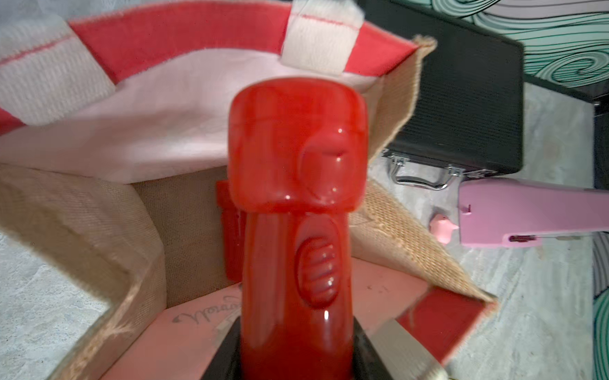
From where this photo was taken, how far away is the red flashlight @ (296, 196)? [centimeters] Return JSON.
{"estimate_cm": 6.4}
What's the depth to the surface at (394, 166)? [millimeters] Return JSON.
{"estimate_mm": 395}
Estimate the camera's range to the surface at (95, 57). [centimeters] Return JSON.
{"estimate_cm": 10.1}
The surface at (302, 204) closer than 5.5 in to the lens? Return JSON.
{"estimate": true}
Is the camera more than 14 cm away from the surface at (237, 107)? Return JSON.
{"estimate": false}
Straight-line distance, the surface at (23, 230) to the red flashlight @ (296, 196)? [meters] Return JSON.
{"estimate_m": 0.111}
